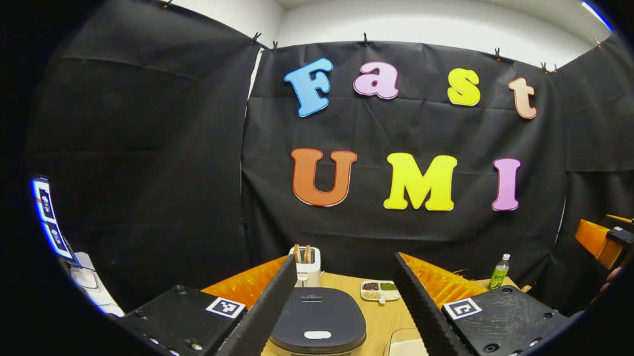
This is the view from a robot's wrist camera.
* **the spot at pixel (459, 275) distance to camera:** 29.1 inches
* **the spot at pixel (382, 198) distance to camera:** 35.9 inches
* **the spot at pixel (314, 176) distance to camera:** 39.3 inches
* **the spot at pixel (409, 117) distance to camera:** 34.0 inches
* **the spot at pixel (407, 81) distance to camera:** 34.3 inches
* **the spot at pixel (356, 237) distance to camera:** 37.2 inches
